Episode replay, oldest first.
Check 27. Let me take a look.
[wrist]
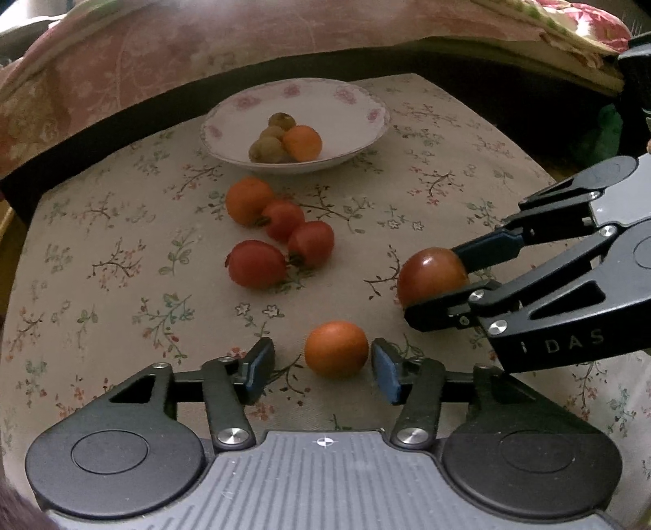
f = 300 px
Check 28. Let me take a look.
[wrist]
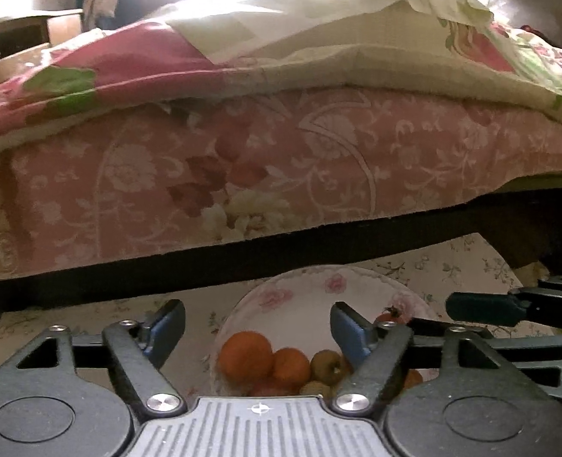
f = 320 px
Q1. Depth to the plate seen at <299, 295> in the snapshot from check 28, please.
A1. The camera is 10.7 in from the plate seen at <299, 295> in the snapshot from check 28.

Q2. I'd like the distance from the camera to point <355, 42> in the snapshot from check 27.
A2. It's 12.2 in away.

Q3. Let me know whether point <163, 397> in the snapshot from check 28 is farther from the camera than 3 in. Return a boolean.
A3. False

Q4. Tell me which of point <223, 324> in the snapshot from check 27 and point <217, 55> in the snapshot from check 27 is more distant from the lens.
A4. Point <217, 55> in the snapshot from check 27, it's more distant.

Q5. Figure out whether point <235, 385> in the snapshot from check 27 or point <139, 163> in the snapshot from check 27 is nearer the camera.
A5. Looks like point <235, 385> in the snapshot from check 27.

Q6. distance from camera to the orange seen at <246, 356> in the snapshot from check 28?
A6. Its depth is about 7.8 in.

